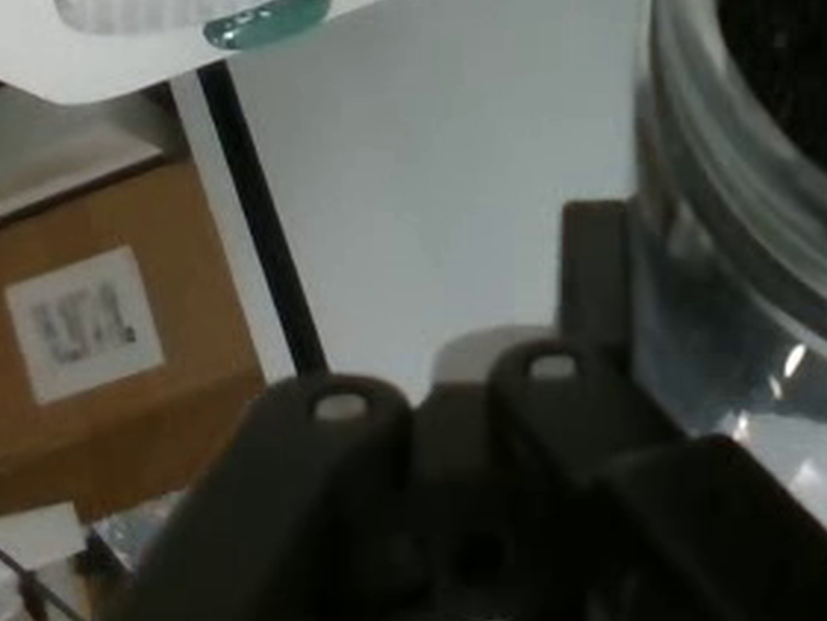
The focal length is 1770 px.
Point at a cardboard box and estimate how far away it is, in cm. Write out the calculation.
Position in the image: (83, 325)
Edge pixels: (49, 212), (141, 501)
Size in pixels = sqrt((141 - 49)^2 + (501 - 212)^2) = 303 px
Real size: about 24.0 cm
Depth = focal length * real size / size in pixels = 1770 * 24.0 / 303 = 140.2 cm
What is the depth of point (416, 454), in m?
0.141
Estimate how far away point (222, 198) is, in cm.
114.9
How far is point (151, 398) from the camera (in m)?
1.413
